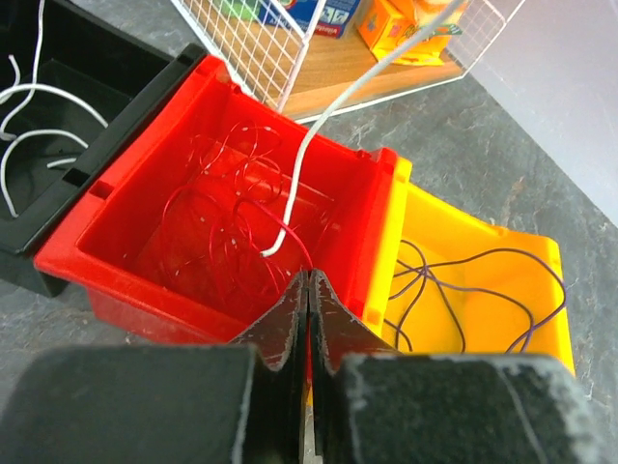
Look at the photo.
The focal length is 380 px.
Toward which side of the picture must the yellow bin near (447, 234) be pushed to come into line with the gripper?
Answer:
left
To place the black bin near (126, 77) at the horizontal centre of the image, should we move it left or right?
Answer:
right
In the image, does the yellow bin near (447, 234) appear up or down from the black bin near (126, 77)?
Answer:
down
